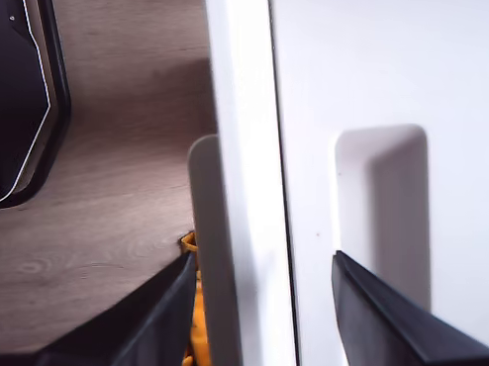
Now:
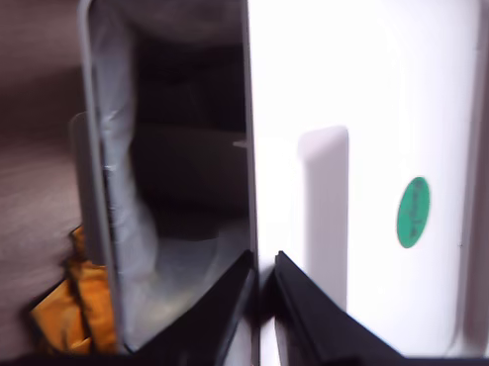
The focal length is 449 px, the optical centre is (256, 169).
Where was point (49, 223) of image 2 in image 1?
[158, 227]
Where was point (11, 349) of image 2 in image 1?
hidden
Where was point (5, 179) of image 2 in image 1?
[118, 178]
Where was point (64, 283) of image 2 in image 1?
hidden
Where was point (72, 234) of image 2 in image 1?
[181, 242]
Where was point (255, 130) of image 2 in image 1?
moved
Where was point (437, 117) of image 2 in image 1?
out of view
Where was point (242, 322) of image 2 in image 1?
on the gripper
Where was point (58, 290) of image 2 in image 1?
hidden
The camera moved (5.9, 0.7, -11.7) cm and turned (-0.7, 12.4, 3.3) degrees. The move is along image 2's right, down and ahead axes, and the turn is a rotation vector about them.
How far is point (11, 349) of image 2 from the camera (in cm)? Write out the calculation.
Match in image 1: hidden, so can't triangulate
Depth by eye: about 90.2 cm
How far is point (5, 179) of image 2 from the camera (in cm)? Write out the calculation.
Match in image 1: (118, 178)
Lens distortion: small
With the camera's turn undone = (118, 178) rotated by (0.7, -12.4, -3.3) degrees = (3, 185)
Disparity in y = 185 - 179 = 6 px, too small to triangulate
Depth by eye: about 84.7 cm
